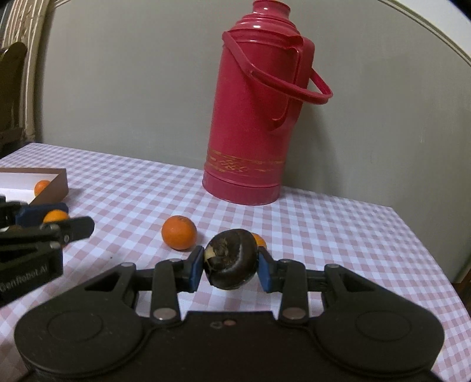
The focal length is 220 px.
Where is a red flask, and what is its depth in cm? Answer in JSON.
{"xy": [268, 53], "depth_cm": 26.7}
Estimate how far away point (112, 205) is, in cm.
30.7
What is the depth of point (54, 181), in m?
0.258
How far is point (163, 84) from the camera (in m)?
0.456
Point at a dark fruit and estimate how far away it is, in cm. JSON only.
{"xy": [231, 257], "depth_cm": 12.6}
